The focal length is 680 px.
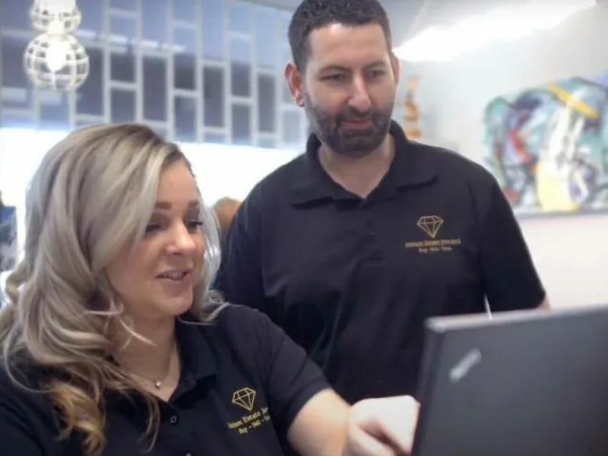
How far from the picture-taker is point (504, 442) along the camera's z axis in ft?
2.11

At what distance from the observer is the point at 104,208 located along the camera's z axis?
3.48 ft

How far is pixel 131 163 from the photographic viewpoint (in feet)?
3.56

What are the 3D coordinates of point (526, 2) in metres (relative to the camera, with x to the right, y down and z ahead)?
(0.94, -0.95, 2.87)

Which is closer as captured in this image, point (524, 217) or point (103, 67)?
point (524, 217)

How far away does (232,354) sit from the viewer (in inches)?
49.3

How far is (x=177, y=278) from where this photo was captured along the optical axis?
3.61 feet

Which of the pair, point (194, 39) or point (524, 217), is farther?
point (194, 39)

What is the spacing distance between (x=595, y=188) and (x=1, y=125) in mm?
2836

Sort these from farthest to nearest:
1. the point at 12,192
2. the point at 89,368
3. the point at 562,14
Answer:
the point at 12,192
the point at 562,14
the point at 89,368

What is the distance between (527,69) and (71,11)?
2010 mm

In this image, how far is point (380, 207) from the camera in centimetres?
149

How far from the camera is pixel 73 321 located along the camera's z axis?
3.53 ft

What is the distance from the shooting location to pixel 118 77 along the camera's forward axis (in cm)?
377

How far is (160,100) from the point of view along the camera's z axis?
3.86m

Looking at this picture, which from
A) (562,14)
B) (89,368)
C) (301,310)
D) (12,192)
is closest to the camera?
(89,368)

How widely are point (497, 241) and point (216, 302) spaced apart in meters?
0.62

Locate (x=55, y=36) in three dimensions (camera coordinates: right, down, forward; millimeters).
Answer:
(-958, -739, 2627)

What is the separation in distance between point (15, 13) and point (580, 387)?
11.7ft

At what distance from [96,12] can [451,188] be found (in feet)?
9.21

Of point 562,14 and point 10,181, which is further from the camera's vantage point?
point 10,181

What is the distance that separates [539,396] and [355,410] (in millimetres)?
479

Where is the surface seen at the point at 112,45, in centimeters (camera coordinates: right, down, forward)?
(-105, -100, 374)
